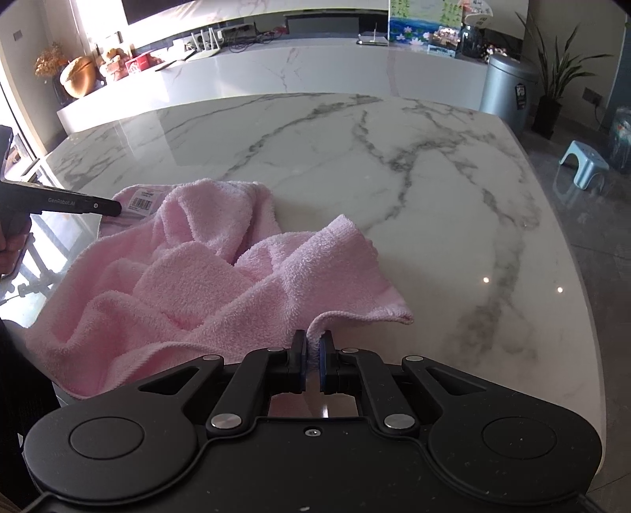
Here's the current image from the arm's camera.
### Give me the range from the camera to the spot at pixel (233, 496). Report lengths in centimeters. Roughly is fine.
4 cm

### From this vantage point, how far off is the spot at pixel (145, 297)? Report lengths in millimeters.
169 mm

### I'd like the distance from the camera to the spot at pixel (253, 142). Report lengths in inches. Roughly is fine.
15 in

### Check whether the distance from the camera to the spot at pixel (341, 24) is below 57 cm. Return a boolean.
false

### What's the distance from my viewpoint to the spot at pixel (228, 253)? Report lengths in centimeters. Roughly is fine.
21 cm

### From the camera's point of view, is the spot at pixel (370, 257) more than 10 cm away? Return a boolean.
true

